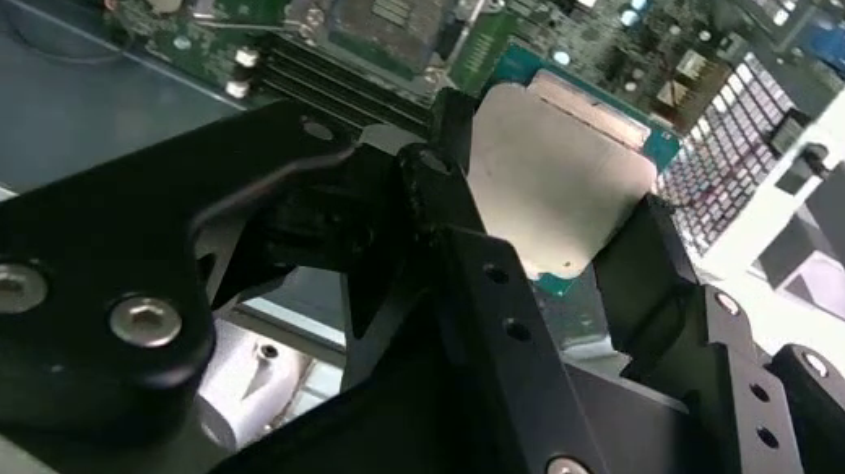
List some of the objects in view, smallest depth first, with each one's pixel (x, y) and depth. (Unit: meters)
black memory slot: [291, 70]; 0.363 m
silver metal cylinder: [251, 380]; 0.448 m

